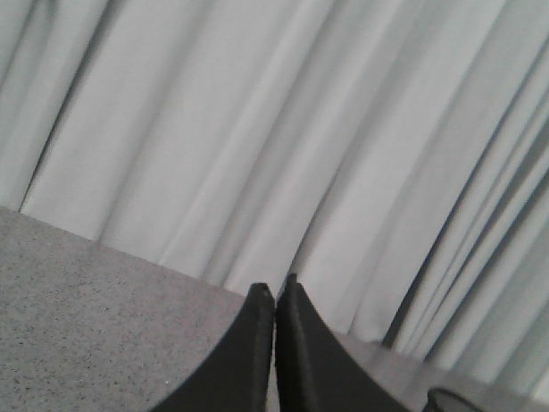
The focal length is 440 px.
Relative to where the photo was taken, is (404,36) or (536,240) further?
(536,240)

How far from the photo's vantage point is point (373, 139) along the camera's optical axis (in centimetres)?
68.7

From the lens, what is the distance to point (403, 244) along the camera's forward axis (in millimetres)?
790

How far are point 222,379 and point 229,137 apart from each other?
1.800 ft

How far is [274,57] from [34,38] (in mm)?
287

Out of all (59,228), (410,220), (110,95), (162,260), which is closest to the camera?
(110,95)

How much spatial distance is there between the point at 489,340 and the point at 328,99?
0.62 m

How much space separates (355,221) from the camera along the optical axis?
70.8 centimetres

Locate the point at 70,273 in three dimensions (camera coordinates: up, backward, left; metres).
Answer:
(-0.077, -0.516, 0.234)

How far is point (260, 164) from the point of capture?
0.67 metres

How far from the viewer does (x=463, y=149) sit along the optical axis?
0.74 m

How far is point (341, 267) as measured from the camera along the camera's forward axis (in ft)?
2.38

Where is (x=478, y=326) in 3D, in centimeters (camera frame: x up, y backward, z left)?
(-23.1, -85.7, -39.0)

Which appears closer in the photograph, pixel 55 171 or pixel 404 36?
pixel 55 171

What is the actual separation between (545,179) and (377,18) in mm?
457

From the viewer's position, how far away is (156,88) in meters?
0.57

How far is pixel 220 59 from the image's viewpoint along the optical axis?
23.08 inches

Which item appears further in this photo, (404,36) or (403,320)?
(403,320)

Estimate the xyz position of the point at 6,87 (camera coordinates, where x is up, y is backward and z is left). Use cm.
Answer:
(14.1, -52.3, 31.6)

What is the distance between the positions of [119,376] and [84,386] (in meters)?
0.04

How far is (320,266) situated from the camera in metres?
0.72

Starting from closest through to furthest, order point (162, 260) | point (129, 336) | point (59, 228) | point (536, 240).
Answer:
point (129, 336) → point (59, 228) → point (162, 260) → point (536, 240)

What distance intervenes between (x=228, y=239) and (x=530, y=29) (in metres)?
0.57
